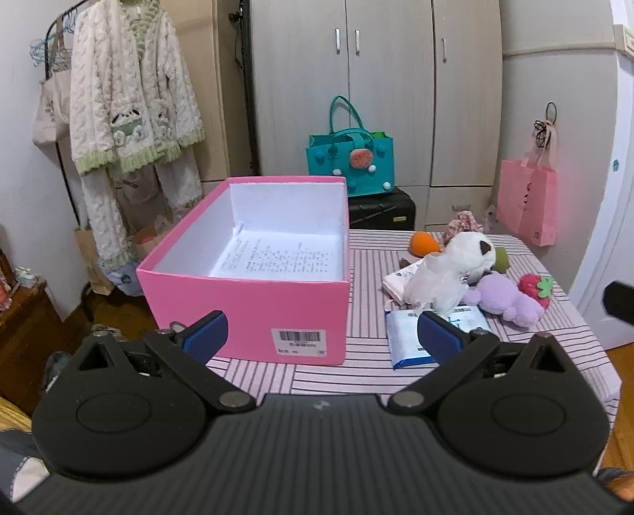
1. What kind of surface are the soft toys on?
They are on a table with a striped cover.
2. Estimate depth: the striped table at (368, 258). Answer in a sentence.
The picture puts the striped table at (368, 258) at a depth of 0.465 meters.
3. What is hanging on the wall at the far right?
A pink bag
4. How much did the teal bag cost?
I can't tell its price from the photo.
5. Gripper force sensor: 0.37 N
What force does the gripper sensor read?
0.37 N
